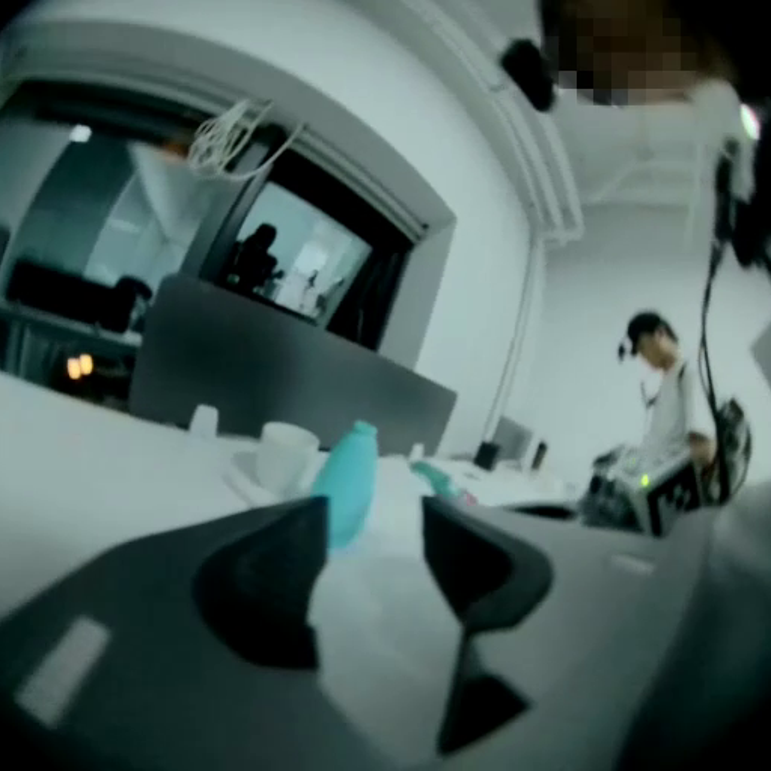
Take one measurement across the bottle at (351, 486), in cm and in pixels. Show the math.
Actual span ≈ 6.2 cm
Opposite edges: (319, 473), (372, 495)
Apparent span = √((372 − 319)² + (495 − 473)²) = 57 px
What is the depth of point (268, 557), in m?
0.062
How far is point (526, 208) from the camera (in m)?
1.465
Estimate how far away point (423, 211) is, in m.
0.872
